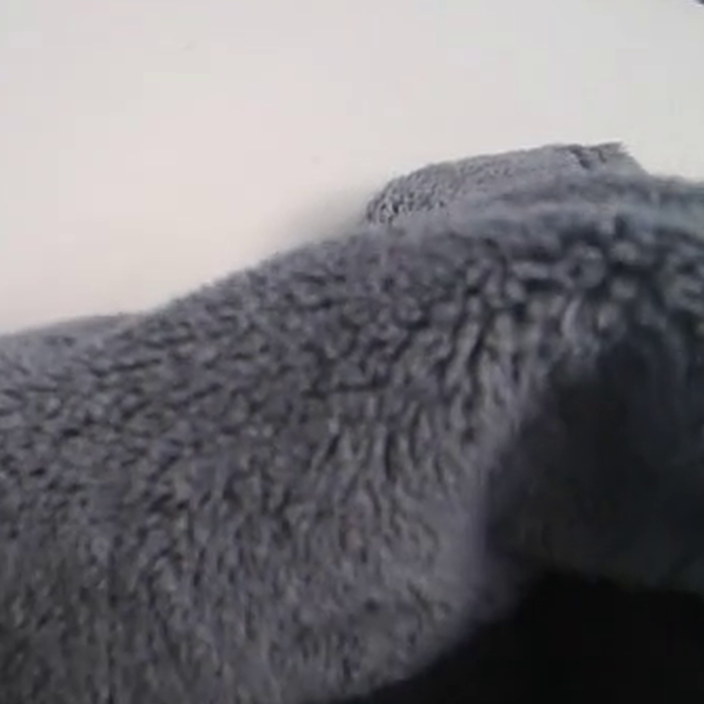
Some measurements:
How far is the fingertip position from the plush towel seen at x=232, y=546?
32 millimetres.
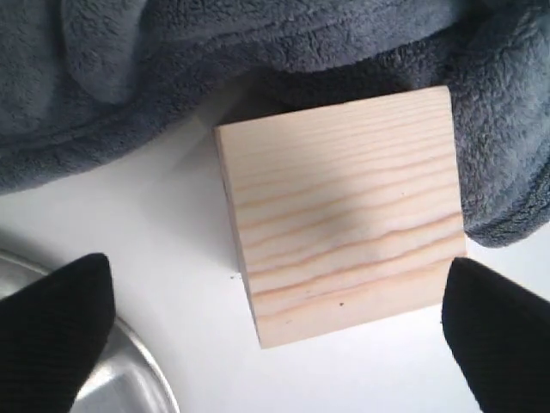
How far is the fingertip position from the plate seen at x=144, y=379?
130 millimetres.
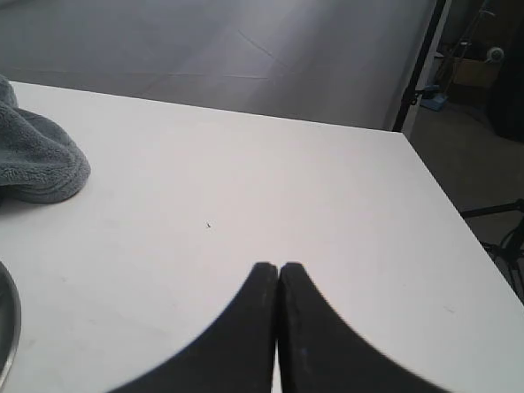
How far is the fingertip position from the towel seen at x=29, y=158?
369 millimetres.
